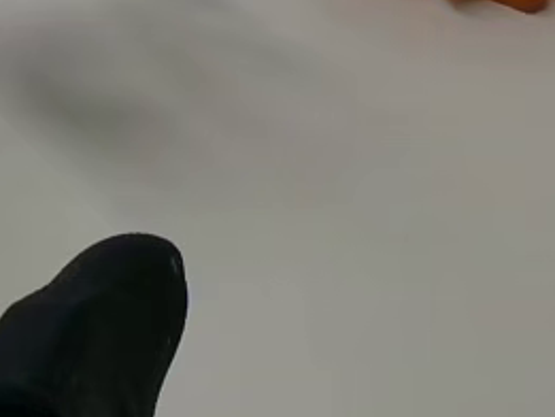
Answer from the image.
depth at the point at [124, 75]	39.7 cm
less depth (the point at [519, 173] vs the point at [517, 409])	the point at [517, 409]
the point at [249, 203] depth estimate	31.7 cm
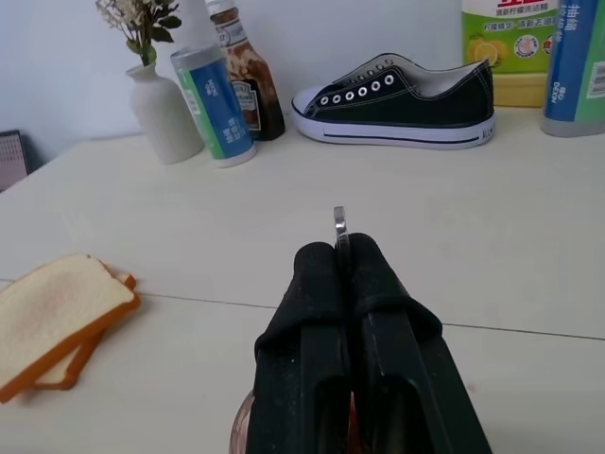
depth at the point at [78, 266]	35.8 cm
less depth (the point at [39, 284] vs the point at [424, 352])	the point at [424, 352]
the point at [235, 372] depth estimate	24.5 cm
